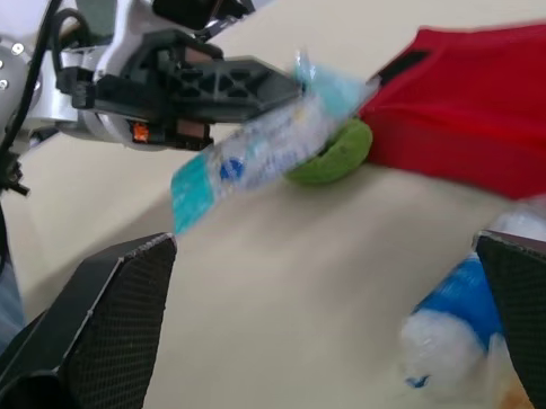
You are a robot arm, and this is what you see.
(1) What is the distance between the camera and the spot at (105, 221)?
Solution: I'd estimate 41.0 centimetres.
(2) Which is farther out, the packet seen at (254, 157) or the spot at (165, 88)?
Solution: Farther: the spot at (165, 88)
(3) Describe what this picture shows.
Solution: A robot arm's black gripper holds a teal-and-clear plastic packet above a pale surface, with a green object, a red fabric item and a blue-and-white package nearby, and parts of another dark gripper at the photo's lower edges.
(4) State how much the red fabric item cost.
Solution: I can't tell its price from the photo.
